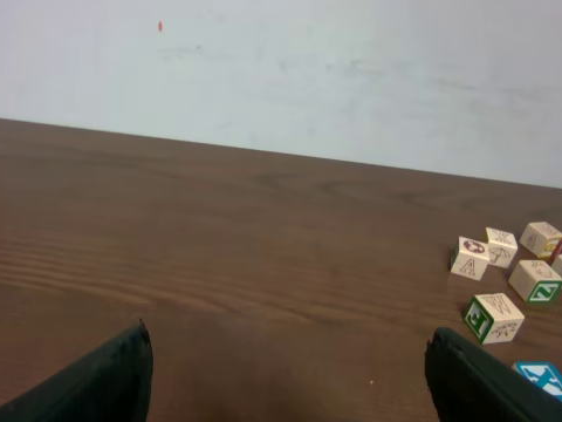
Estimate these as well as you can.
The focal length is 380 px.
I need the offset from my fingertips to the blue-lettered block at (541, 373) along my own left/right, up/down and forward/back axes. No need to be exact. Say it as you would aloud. Right eighteen centimetres, down fifteen centimetres and forward twelve centimetres
